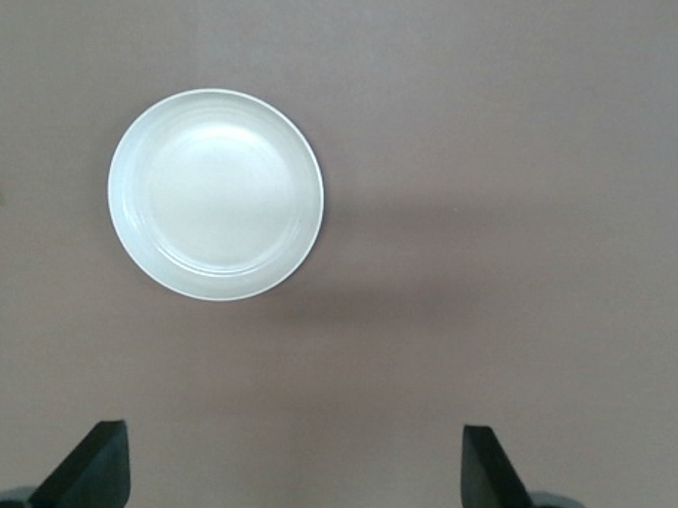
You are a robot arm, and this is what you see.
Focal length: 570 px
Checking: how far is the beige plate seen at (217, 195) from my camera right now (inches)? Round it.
21
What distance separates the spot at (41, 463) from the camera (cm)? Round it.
61
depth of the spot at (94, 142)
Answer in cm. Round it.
53
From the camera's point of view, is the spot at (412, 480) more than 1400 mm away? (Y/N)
N.
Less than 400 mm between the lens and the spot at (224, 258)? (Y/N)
N.
